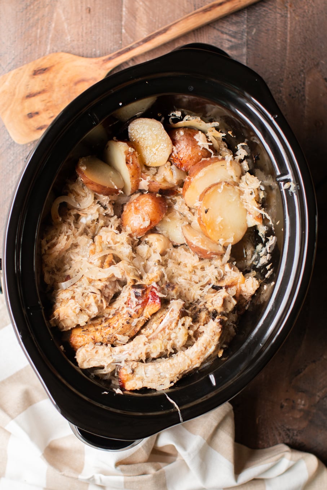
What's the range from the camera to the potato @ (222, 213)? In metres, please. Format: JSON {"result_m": 0.53}
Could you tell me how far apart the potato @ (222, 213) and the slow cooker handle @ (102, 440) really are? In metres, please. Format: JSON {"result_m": 0.24}
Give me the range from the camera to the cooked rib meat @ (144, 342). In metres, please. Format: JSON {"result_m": 0.51}
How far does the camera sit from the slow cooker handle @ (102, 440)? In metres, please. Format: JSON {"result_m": 0.51}
